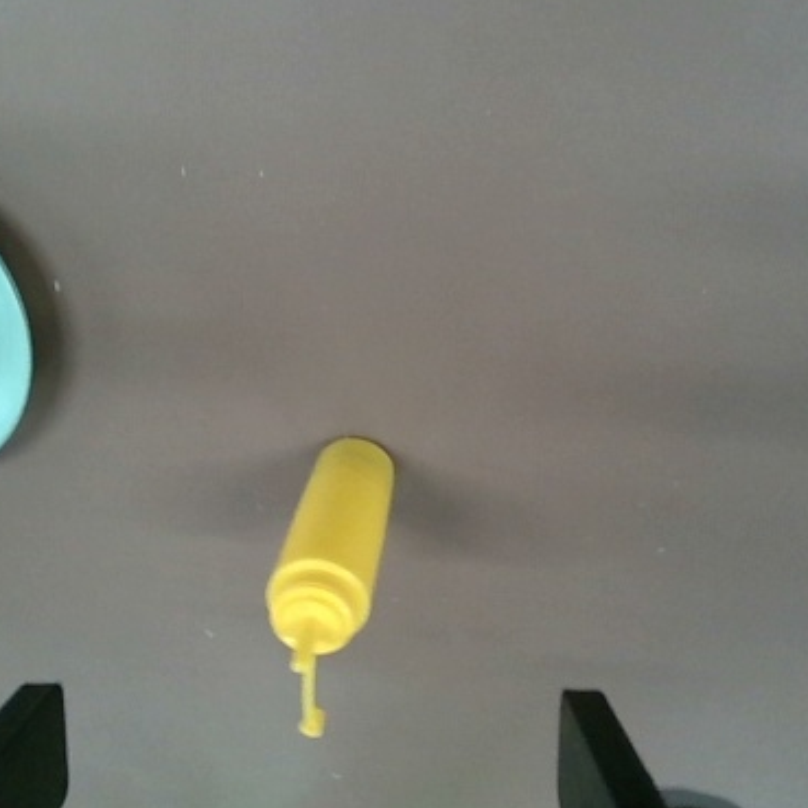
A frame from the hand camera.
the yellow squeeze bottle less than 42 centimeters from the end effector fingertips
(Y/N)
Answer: Y
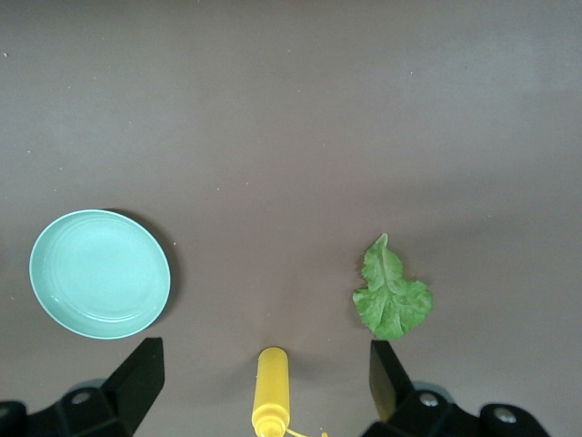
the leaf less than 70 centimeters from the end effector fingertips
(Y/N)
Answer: Y
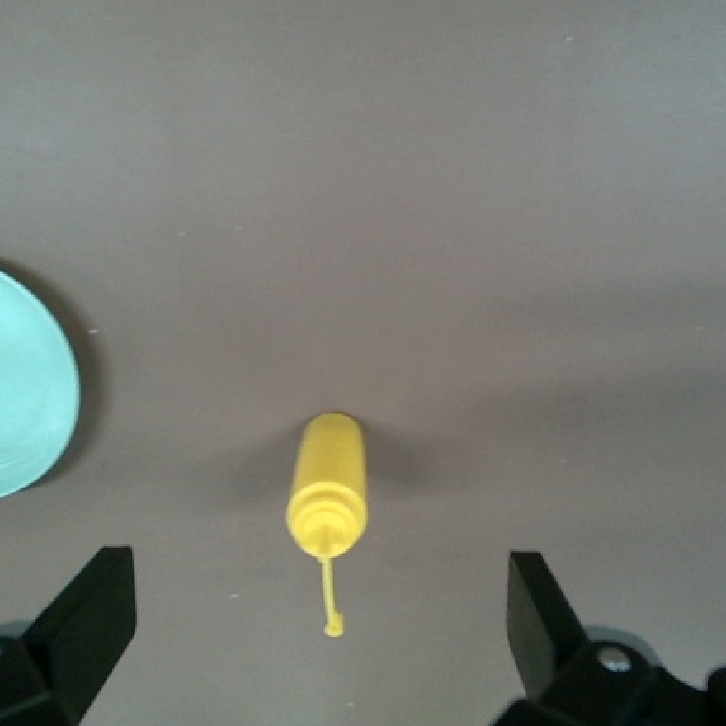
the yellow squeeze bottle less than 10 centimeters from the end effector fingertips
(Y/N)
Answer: N
